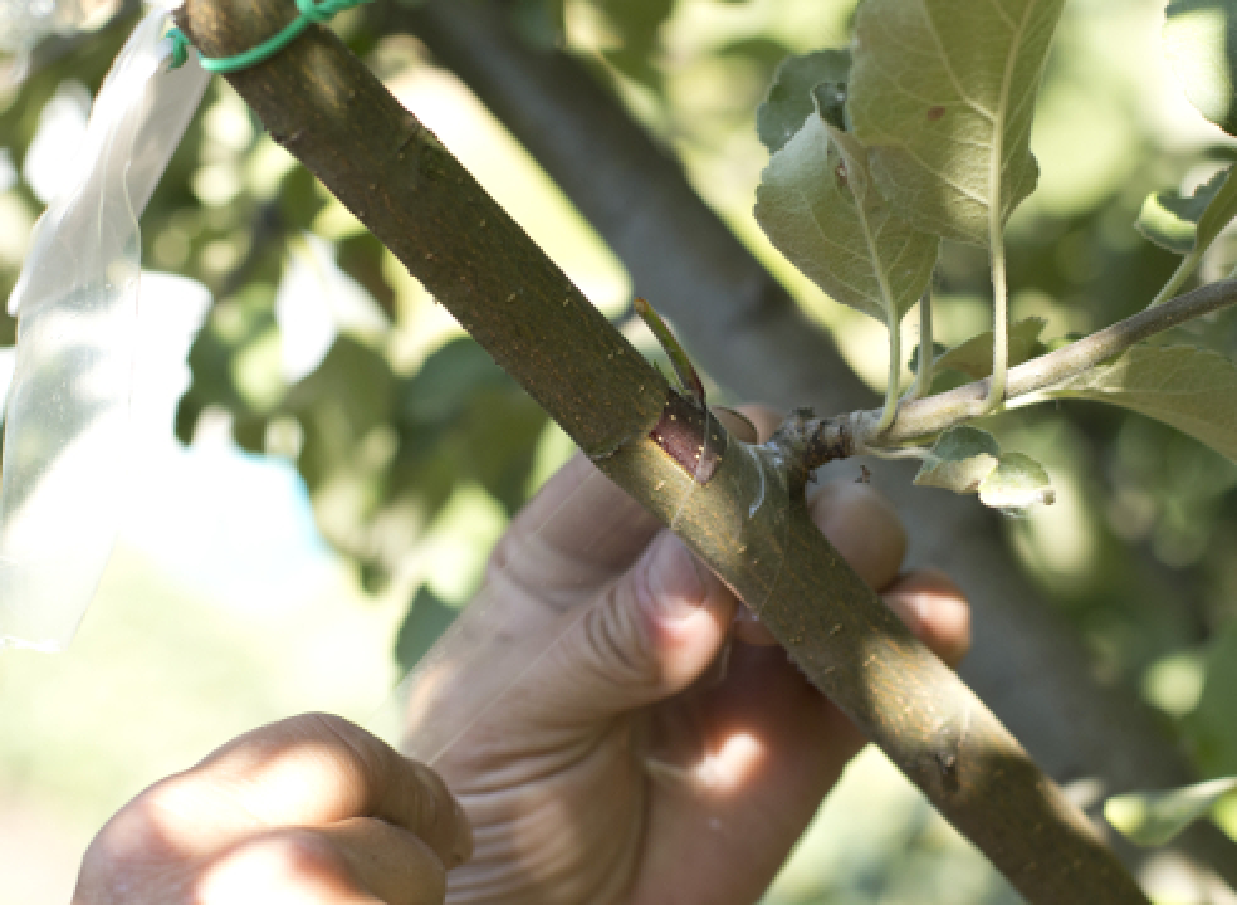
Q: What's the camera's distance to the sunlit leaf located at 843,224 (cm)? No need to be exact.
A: 35
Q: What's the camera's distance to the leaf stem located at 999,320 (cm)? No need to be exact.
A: 33
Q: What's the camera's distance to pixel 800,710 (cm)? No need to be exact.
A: 51
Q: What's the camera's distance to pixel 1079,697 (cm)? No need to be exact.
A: 51
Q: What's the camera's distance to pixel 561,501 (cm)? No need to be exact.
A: 46
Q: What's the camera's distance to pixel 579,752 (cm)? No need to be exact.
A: 48
